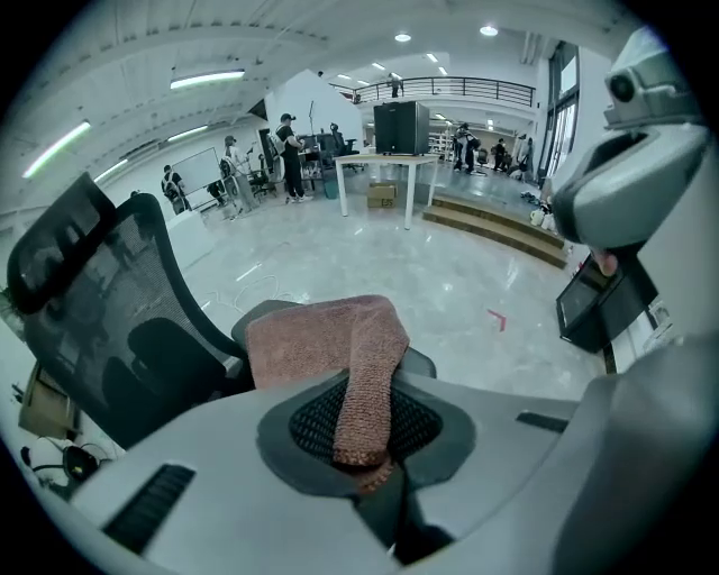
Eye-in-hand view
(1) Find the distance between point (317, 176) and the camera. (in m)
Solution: approx. 3.162 meters
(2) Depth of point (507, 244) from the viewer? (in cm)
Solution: approx. 158.7 centimeters
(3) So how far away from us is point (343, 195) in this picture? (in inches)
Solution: approx. 82.5 inches
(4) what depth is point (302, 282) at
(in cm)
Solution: approx. 136.3 centimeters
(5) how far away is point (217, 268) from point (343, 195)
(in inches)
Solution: approx. 71.7 inches
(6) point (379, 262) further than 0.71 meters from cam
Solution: yep
